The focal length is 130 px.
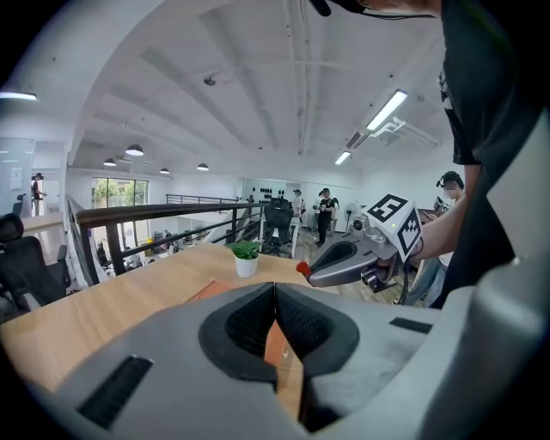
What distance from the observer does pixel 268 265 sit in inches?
27.90

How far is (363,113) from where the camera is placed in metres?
2.23

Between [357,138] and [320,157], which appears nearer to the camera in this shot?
[357,138]

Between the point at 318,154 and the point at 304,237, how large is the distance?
365.7 centimetres

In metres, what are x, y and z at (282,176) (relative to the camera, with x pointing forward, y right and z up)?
(5.368, 0.340, 1.865)

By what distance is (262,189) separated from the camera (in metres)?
5.62

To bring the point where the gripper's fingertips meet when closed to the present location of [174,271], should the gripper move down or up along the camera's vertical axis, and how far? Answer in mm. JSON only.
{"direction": "down", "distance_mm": 183}

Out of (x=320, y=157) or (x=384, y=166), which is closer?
(x=384, y=166)

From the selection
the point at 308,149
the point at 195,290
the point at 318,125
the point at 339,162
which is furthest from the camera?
the point at 308,149

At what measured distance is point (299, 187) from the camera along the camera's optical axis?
5.36 meters

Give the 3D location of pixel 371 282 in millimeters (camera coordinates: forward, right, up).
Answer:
(174, 161, -103)

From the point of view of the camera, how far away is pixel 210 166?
5548mm

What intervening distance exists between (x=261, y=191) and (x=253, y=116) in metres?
2.98

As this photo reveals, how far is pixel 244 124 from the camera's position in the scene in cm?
378.1

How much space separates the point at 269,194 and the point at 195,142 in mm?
4123

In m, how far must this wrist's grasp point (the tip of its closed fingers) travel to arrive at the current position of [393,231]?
0.15

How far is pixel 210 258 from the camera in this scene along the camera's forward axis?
685 mm

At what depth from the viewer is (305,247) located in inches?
135.99

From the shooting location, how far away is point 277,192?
557.7cm

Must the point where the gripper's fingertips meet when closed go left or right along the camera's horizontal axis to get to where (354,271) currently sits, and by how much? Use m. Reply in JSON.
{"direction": "right", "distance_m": 0.104}

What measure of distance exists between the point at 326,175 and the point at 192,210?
211.83 inches

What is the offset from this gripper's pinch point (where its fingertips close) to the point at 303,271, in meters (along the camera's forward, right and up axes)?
(0.069, 0.035, -0.022)

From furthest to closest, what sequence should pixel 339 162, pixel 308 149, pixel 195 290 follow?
pixel 308 149 > pixel 339 162 > pixel 195 290

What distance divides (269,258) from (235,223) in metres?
1.14

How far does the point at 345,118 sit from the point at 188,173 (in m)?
6.88

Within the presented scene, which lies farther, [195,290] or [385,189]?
[385,189]

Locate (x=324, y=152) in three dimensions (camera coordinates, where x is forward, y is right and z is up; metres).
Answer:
(4.900, 2.105, 2.851)
